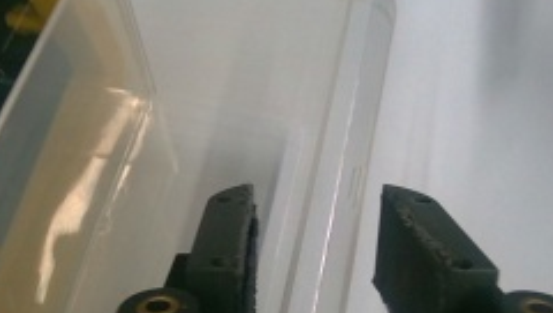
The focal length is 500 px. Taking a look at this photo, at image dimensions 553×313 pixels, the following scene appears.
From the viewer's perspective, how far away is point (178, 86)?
0.24 m

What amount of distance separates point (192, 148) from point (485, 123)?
13.4 centimetres

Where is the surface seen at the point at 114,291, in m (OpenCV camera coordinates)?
(-0.064, 0.053, 0.192)

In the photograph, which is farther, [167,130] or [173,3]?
[167,130]

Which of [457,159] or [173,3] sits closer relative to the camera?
[173,3]

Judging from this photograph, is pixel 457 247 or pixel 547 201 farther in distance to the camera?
pixel 547 201

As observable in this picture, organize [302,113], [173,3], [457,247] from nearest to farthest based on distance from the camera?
[457,247] < [173,3] < [302,113]

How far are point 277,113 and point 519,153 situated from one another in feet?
0.36

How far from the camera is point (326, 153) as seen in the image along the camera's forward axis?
22.2cm

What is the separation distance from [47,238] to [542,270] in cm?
19.3

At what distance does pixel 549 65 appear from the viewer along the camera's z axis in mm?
247

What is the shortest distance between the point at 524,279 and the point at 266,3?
147 mm

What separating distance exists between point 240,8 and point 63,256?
11.2 centimetres

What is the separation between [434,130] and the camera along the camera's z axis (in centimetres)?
22.9

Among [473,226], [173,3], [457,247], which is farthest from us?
[473,226]

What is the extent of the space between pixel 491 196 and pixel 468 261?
6.06 inches

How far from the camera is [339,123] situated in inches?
9.04

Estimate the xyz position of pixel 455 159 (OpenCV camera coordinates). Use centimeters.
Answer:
(7.9, 0.2, 22.2)

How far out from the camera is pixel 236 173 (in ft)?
0.71

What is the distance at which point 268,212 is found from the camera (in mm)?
208

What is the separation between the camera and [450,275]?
0.236 ft

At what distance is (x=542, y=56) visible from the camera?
0.25m

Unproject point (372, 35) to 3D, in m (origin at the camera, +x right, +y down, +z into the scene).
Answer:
(0.047, -0.060, 0.253)
